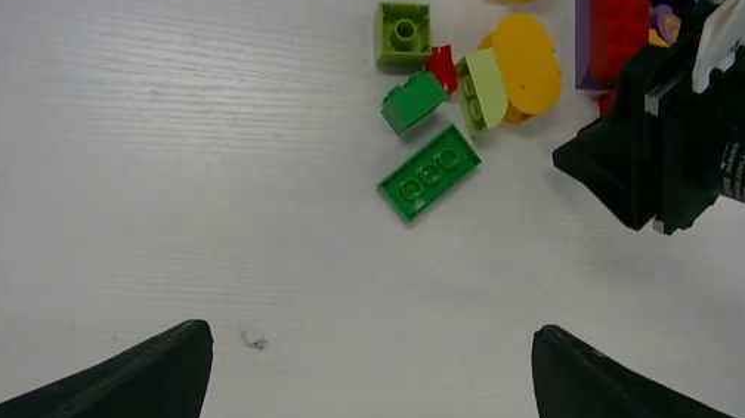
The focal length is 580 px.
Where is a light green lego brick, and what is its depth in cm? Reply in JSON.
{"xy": [402, 24], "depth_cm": 35.1}
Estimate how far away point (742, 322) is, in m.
0.428
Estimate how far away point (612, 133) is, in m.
0.290
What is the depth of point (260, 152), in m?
0.355
